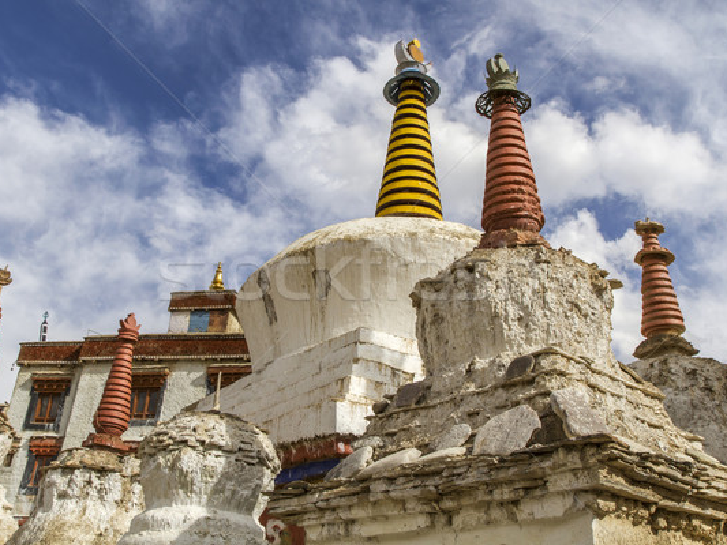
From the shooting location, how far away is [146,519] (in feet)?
24.1

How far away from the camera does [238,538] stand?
24.1 feet

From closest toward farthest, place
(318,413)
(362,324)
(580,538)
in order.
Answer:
(580,538), (318,413), (362,324)

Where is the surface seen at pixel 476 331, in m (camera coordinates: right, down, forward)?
(1.09, 0.57, 7.14)

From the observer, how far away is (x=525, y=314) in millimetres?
7035

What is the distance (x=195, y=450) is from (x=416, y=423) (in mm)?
2413

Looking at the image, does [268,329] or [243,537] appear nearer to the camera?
[243,537]

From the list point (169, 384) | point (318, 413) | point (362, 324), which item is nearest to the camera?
point (318, 413)

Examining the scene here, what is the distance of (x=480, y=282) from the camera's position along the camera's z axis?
7.22 metres

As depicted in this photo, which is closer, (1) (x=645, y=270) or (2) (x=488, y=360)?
(2) (x=488, y=360)

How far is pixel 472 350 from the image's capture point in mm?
7134

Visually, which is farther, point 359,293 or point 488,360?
point 359,293

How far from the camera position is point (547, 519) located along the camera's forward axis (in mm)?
4780

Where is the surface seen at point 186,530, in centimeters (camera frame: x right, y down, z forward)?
(-174, 254, 720)

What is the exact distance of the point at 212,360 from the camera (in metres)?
23.7

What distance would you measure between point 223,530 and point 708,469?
4.53 metres

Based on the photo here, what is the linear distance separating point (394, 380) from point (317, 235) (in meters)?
3.03

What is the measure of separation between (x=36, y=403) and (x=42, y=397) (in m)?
0.30

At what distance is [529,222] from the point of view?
26.7 ft

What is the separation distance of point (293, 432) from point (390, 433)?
3059 mm

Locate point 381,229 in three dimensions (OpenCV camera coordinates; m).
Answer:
(0.27, -0.65, 11.19)

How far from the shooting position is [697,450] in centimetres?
681

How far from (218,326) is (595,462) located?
23.8 metres
